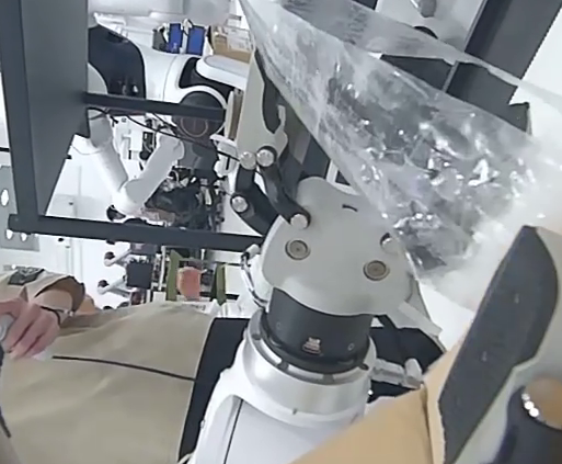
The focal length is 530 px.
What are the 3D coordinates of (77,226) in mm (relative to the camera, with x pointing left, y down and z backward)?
(262, 0, -669)

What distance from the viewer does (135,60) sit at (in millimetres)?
1373

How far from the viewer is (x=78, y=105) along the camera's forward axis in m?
0.781

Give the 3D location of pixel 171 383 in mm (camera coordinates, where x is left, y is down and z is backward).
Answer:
(168, 236, -809)

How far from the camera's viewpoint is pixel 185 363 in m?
0.828

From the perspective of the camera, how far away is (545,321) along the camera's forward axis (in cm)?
7.9

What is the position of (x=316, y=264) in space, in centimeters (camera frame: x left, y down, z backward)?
(-1.6, 1.8, -25.1)

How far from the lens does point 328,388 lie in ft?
0.930

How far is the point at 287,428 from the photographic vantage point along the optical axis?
1.011 ft

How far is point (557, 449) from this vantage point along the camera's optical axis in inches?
2.73

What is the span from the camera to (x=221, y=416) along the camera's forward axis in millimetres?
319

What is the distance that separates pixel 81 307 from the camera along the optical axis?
901mm
